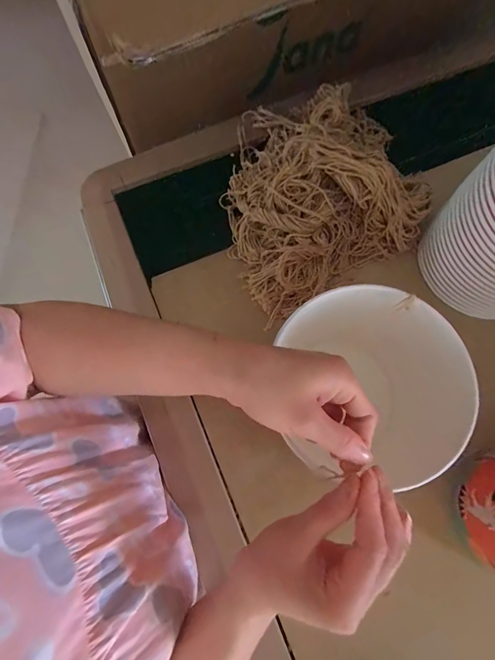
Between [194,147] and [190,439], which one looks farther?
[194,147]

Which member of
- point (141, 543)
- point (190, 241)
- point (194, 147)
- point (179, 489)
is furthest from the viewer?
point (190, 241)

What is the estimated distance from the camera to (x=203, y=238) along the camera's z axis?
21.50 inches

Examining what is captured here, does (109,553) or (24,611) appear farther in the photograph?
(109,553)

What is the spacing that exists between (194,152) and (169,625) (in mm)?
520

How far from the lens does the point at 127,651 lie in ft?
0.754

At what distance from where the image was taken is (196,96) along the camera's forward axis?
60.0cm

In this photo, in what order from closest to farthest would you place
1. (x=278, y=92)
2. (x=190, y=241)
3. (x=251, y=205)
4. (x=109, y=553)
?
(x=109, y=553) < (x=251, y=205) < (x=190, y=241) < (x=278, y=92)

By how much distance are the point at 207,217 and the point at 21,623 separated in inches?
18.86

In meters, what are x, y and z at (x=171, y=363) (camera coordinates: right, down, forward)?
(-0.053, 0.023, 0.242)

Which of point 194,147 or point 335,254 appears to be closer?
point 335,254

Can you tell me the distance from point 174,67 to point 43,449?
1.867 feet

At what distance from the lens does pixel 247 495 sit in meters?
0.381

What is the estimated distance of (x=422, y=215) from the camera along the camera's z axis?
1.388 feet

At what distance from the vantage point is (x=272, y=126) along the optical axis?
483 mm

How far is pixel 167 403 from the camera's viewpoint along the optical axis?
0.396 metres

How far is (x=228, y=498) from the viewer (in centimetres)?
38.2

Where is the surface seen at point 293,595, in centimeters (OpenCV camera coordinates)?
(2.8, 16.3, 21.5)

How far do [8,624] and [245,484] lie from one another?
9.31 inches

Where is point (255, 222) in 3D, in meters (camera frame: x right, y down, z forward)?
(0.010, -0.131, 0.430)

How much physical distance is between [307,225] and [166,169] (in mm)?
222

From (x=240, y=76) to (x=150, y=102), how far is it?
155 millimetres

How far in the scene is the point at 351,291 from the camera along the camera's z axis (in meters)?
0.299
